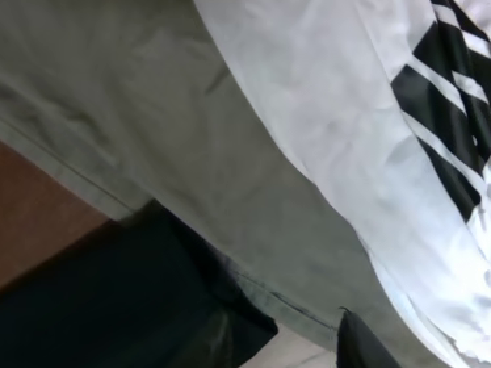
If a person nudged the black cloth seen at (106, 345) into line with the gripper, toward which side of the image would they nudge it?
right
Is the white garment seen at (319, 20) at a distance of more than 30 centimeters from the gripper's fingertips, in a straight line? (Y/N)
N
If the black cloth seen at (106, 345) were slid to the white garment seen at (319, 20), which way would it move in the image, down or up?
up
